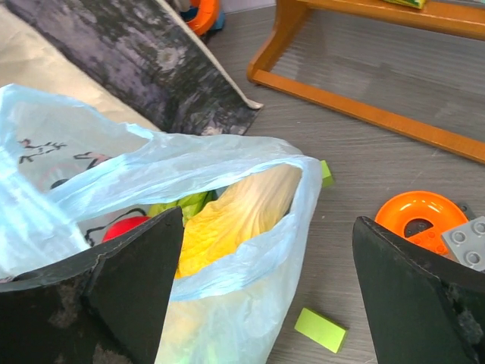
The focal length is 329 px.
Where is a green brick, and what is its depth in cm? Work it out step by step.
Pixel: (320, 329)
Edges: (298, 316), (342, 342)
Apparent size = √((342 − 298)² + (342 − 316)²) = 51 px
Physical size ≈ 5.1 cm
Depth = focal length × physical size ÷ apparent size = 329 × 5.1 ÷ 51 = 32.9 cm
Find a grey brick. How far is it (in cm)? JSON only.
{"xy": [476, 242], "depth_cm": 22.2}
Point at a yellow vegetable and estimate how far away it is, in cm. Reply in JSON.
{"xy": [242, 216], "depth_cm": 36.5}
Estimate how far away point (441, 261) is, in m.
0.091
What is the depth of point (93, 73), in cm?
34.4
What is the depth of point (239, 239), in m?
0.356
